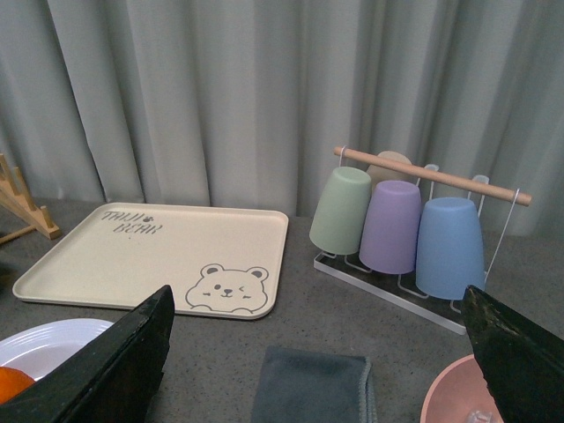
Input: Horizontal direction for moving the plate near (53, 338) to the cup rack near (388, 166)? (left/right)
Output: right
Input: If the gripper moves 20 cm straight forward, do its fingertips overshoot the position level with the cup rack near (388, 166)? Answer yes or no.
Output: no
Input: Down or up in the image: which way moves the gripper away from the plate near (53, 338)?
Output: up
